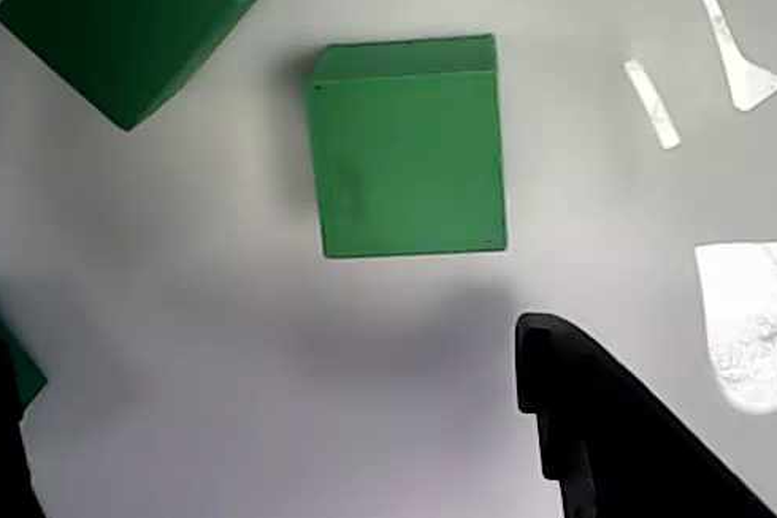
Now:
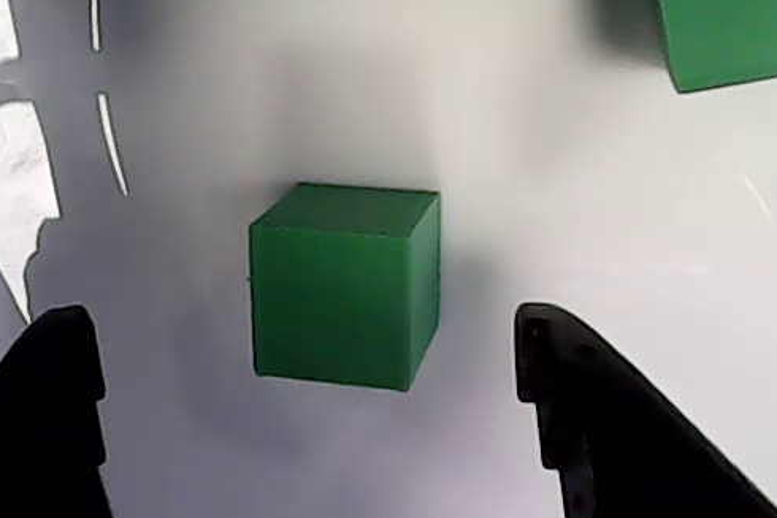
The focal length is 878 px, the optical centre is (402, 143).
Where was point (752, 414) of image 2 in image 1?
out of view
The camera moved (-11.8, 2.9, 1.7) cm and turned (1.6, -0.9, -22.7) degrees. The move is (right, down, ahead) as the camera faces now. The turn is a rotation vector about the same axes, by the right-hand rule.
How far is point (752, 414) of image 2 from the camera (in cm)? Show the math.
Same point in image 1: out of view, so can't triangulate
Estimated depth ≈ 13.0 cm
